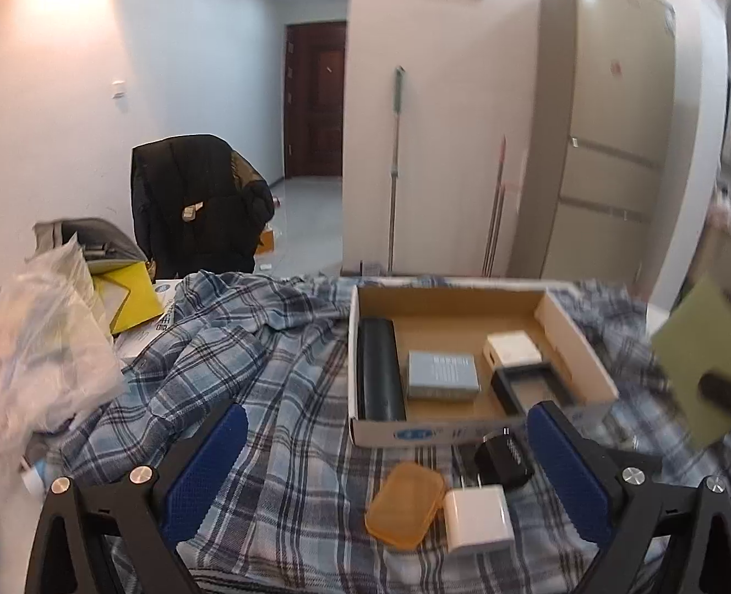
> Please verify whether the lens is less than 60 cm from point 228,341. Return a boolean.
True
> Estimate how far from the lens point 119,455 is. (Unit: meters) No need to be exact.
0.19
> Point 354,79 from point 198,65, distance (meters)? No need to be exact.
1.52
